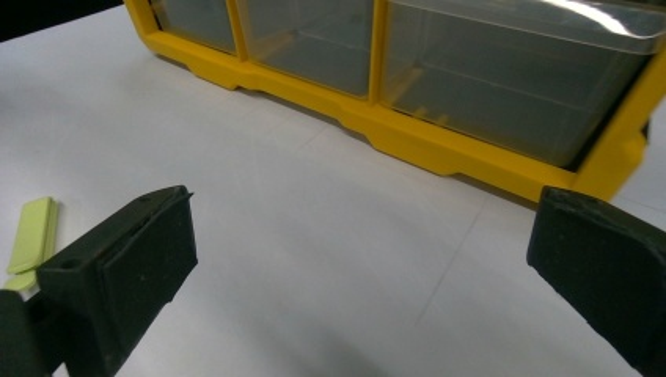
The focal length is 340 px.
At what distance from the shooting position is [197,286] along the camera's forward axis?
164 millimetres

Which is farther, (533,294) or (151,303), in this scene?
(533,294)

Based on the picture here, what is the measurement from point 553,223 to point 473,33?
0.114m

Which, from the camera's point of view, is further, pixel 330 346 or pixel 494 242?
pixel 494 242

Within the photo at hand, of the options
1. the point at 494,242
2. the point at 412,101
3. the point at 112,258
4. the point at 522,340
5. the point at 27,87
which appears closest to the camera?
the point at 112,258

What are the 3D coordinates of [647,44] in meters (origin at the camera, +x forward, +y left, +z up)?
(0.121, -0.112, 0.051)

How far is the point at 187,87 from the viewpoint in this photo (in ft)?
0.970

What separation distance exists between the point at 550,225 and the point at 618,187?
10.5 centimetres

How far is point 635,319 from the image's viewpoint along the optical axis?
65 millimetres

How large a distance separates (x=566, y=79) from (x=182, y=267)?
168mm

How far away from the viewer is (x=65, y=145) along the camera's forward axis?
0.243 m

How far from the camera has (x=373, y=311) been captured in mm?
154

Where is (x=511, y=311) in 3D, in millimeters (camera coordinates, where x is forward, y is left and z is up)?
(151, -80, -55)

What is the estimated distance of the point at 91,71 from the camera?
12.59 inches

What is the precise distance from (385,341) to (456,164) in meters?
0.107

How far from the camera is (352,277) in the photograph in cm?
16.6

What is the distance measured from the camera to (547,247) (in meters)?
0.083
